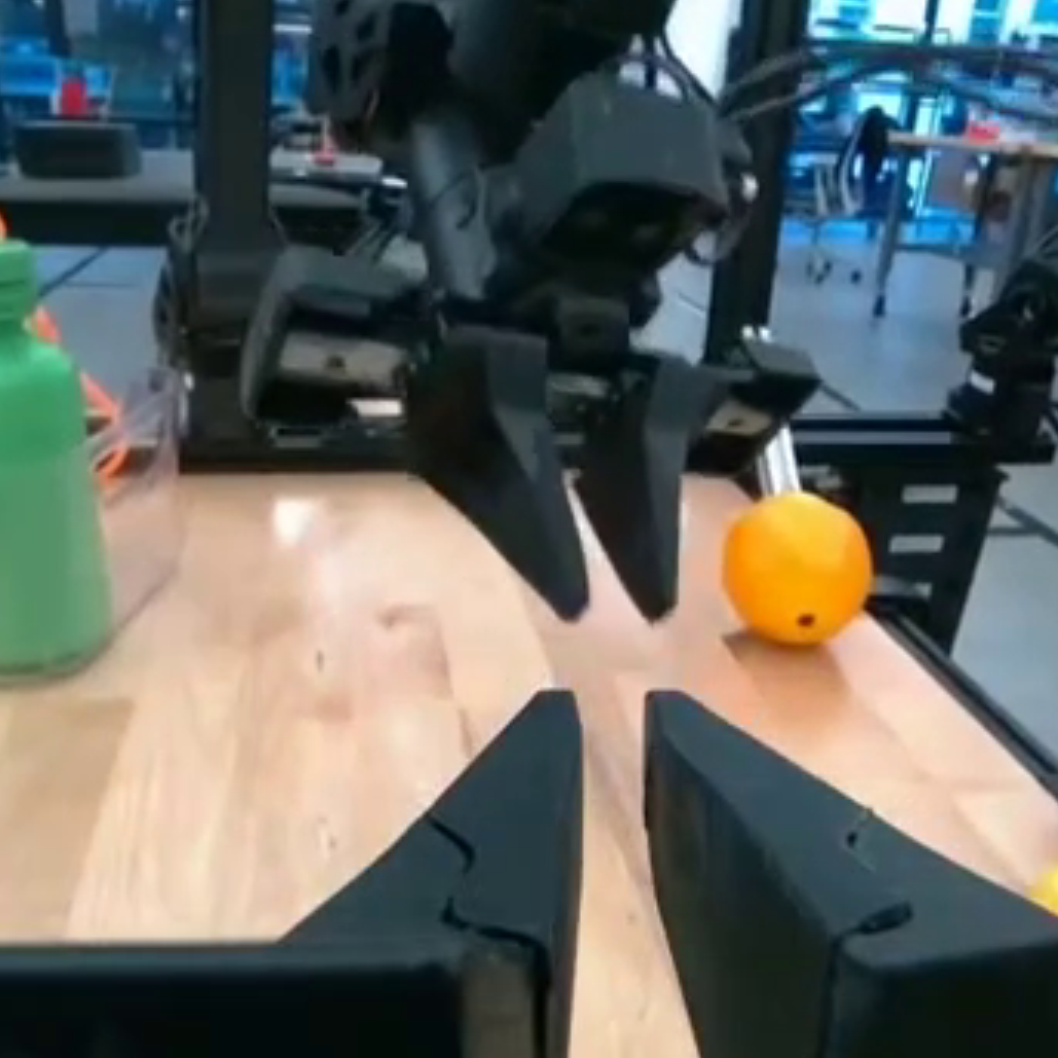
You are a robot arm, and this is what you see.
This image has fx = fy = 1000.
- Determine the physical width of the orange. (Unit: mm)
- 73 mm
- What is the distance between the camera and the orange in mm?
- 495 mm
